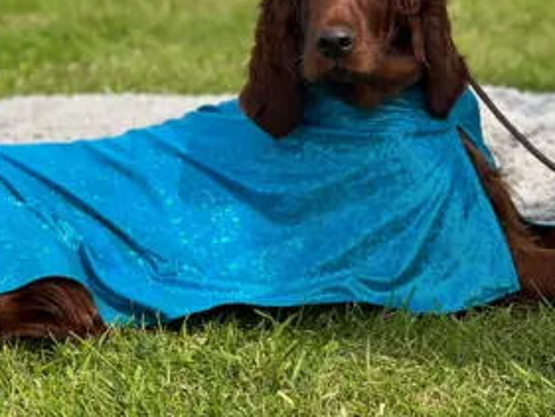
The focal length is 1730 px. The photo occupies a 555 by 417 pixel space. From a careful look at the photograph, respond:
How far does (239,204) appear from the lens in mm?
3996

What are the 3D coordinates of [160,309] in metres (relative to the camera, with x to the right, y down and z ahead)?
(-0.26, 0.22, 3.87)

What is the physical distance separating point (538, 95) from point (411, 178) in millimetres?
1950

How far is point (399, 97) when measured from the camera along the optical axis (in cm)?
395

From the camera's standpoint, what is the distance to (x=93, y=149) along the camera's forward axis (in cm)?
412

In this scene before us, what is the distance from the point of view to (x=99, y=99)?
5880mm

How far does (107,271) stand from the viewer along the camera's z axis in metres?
3.90

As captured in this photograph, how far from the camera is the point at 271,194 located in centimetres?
398

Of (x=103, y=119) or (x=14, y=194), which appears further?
(x=103, y=119)

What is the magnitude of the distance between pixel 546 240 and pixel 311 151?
65 centimetres

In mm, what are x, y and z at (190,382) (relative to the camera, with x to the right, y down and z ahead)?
(-180, 360, 3633)

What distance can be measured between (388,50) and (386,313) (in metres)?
0.59

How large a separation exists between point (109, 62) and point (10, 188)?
2.81 m

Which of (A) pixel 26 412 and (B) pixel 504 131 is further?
(B) pixel 504 131

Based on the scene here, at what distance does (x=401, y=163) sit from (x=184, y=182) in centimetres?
51

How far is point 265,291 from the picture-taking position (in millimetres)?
3886

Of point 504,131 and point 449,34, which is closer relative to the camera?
point 449,34

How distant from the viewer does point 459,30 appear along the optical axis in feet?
23.0

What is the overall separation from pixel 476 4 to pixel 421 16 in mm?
3564

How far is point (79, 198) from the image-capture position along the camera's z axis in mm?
3961

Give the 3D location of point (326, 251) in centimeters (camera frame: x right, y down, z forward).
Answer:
(11, 10, 392)
